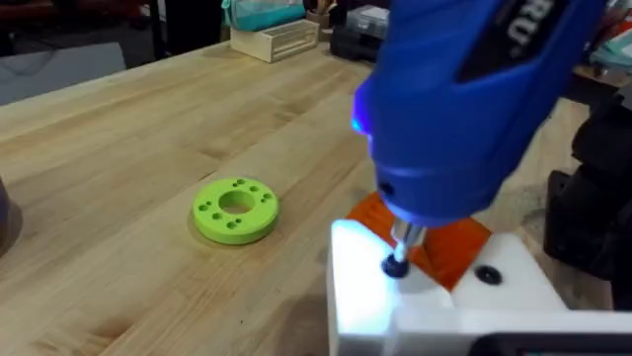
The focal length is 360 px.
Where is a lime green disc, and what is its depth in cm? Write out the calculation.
Location: (235, 204)
Opposite edges: (193, 211), (277, 211)
Size in pixels = 277 − 193 = 84 px
True size ≈ 8.6 cm
Depth = focal length × true size ÷ size in pixels = 360 × 8.6 ÷ 84 = 36.9 cm
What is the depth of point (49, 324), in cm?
27.5
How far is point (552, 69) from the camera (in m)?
0.097
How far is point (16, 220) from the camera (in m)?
0.350
